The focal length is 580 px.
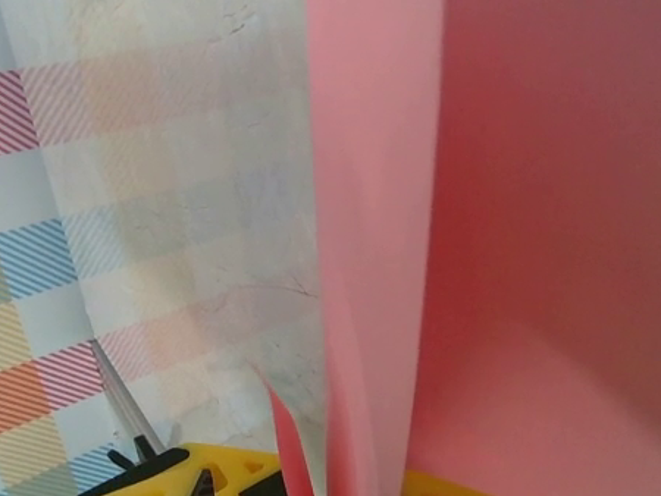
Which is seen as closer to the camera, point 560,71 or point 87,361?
point 560,71

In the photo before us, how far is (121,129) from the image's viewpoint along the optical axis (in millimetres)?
305

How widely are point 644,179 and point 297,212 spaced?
10.1 cm

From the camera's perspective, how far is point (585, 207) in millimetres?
90

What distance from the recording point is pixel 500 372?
4.45 inches

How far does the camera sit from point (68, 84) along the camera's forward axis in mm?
385

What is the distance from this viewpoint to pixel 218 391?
0.294 meters

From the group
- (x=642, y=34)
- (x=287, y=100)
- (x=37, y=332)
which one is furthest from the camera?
(x=37, y=332)

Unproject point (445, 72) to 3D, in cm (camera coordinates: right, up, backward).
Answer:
(2.0, 3.0, -10.4)

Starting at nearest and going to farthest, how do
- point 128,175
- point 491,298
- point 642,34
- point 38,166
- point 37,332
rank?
1. point 642,34
2. point 491,298
3. point 128,175
4. point 38,166
5. point 37,332

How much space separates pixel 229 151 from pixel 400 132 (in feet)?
0.308

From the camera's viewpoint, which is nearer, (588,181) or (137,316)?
(588,181)

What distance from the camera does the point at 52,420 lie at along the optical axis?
718 mm

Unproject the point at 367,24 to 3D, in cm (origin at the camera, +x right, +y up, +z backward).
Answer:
(0.7, 4.3, -11.5)

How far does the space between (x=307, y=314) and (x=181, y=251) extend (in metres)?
0.115

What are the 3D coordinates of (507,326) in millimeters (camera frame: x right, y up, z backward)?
(32, -15, -108)

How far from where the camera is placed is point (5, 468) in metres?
0.700

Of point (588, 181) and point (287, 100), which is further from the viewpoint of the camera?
point (287, 100)

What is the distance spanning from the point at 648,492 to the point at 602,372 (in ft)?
0.071

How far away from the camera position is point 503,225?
103 mm

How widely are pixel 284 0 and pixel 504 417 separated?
0.108 meters

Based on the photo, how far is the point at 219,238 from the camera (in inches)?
8.98

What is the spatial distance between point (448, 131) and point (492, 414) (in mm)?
57
